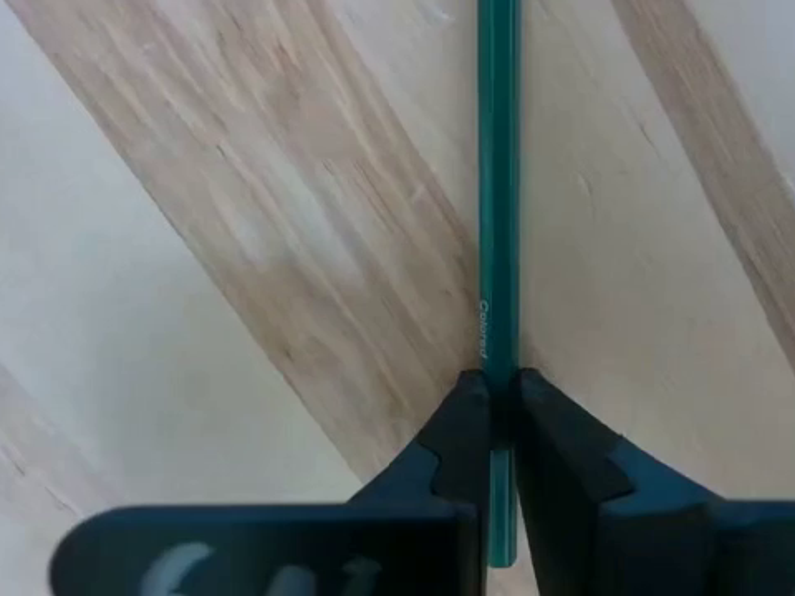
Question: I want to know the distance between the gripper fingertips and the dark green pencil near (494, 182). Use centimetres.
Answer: 4.5

